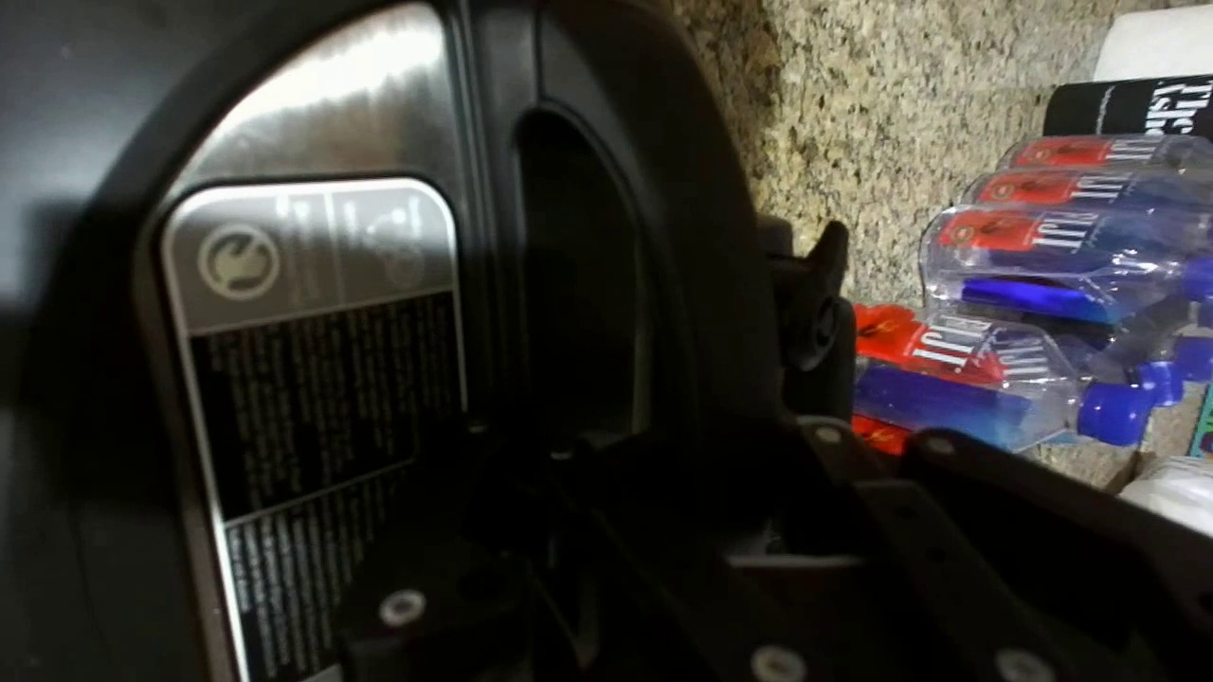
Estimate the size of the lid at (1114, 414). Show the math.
Physical span ≈ 3.7 cm
Opposite edges: (1106, 441), (1123, 384)
Span in the image = √((1123 - 1106)² + (441 - 384)²) = 59 px
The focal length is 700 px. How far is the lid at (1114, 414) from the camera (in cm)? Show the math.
Depth = focal length × physical span / span in the image = 700 × 3.7 / 59 = 43.9 cm
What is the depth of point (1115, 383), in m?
0.437
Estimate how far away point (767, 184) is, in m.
0.388
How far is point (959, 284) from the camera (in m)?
0.511
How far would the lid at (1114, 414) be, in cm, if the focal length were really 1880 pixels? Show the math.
Depth = focal length × physical span / span in the image = 1880 × 3.7 / 59 = 117.9 cm
